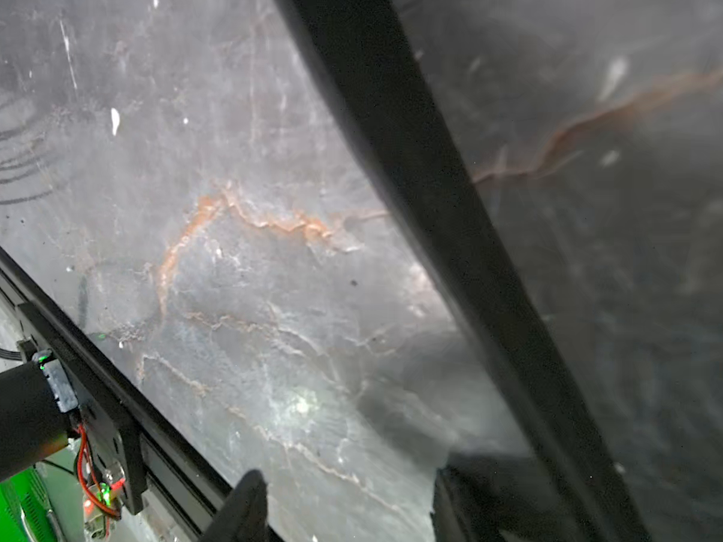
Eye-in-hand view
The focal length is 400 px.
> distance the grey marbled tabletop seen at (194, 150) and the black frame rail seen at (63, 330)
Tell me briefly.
I get 20.6cm.
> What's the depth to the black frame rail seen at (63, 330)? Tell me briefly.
It's roughly 25.2cm from the lens.
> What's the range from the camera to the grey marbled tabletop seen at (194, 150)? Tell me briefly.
Looks like 11.7cm.
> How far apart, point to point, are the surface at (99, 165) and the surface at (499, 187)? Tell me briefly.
Around 16.5cm.
